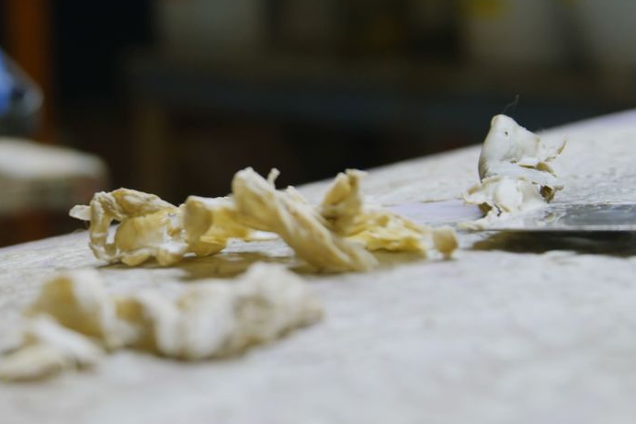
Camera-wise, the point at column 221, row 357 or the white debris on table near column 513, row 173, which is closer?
point at column 221, row 357
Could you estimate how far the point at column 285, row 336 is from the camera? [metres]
0.433
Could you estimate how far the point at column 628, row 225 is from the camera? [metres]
0.470
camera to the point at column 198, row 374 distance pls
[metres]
0.421
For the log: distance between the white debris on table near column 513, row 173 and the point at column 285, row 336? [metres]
0.106
